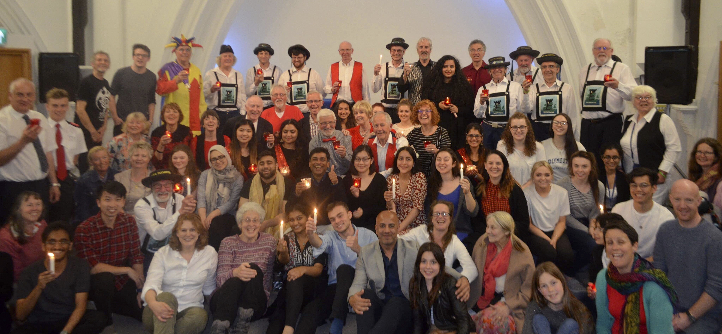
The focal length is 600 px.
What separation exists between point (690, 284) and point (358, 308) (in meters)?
1.92

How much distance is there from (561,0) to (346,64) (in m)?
2.75

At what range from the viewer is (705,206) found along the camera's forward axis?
405cm

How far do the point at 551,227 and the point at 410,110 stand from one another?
1678 millimetres

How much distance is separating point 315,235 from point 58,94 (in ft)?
8.15

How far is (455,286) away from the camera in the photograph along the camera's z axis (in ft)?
11.8

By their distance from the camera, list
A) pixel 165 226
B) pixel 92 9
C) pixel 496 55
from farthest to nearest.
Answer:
pixel 496 55
pixel 92 9
pixel 165 226

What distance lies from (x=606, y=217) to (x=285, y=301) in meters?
2.10

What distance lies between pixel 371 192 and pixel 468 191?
2.51ft

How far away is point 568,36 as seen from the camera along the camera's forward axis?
286 inches

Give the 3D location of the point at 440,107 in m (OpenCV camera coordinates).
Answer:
(0.75, -0.56, 5.69)

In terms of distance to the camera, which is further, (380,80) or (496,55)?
(496,55)

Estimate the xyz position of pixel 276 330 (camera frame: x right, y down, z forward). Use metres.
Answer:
(-0.53, 1.02, 3.77)

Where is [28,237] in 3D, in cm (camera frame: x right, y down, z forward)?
(-216, 46, 391)

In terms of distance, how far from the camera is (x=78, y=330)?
368 cm

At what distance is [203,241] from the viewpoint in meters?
3.93

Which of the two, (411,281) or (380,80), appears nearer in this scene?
(411,281)

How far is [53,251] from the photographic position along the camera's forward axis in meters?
3.65

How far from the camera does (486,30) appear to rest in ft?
28.0

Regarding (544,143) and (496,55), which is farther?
(496,55)

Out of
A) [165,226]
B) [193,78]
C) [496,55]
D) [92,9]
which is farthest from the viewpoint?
[496,55]

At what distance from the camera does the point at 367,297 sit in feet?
12.4

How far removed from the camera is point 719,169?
14.6 ft
